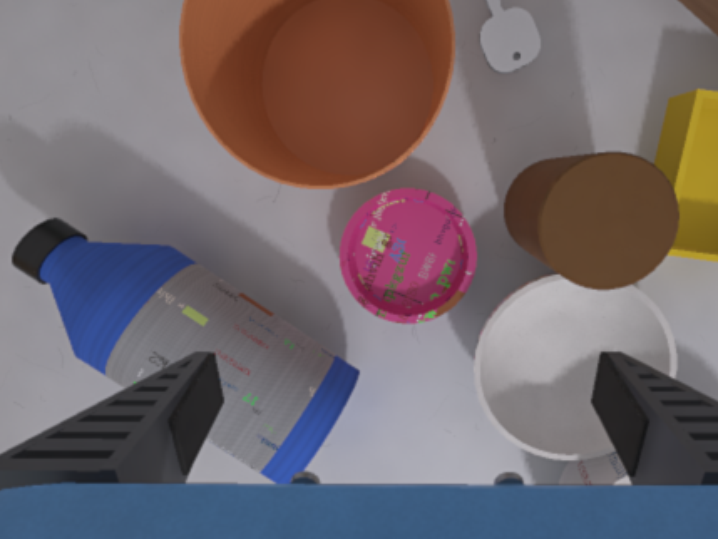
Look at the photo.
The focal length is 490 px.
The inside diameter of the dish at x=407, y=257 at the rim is 6 cm.
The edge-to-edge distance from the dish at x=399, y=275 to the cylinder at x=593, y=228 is 2 cm.
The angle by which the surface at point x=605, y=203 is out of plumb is 90 degrees.
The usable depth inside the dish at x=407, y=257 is 1 cm.
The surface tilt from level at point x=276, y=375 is 43 degrees.
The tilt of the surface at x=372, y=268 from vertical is 90 degrees.
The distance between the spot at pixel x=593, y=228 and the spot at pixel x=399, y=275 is 11 cm.
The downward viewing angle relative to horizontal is 77 degrees.
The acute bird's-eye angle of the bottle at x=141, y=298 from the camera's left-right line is 34 degrees.
